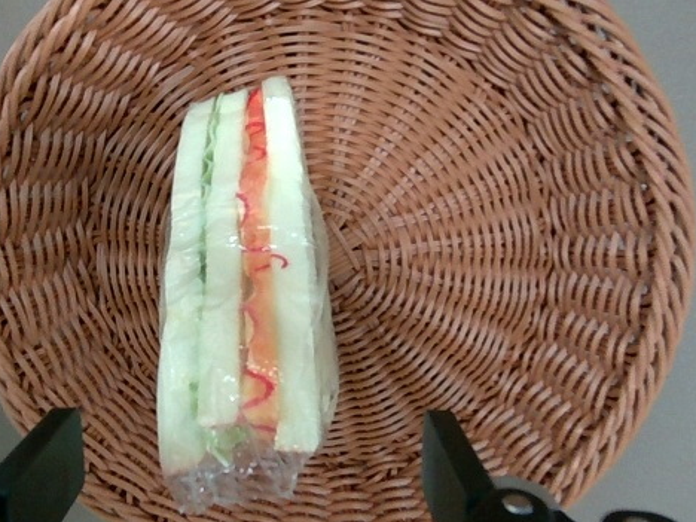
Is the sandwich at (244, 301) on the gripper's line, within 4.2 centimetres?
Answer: yep
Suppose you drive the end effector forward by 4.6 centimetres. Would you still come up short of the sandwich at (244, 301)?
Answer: nope
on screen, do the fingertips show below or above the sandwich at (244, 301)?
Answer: below
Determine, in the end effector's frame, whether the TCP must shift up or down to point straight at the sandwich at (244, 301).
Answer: up
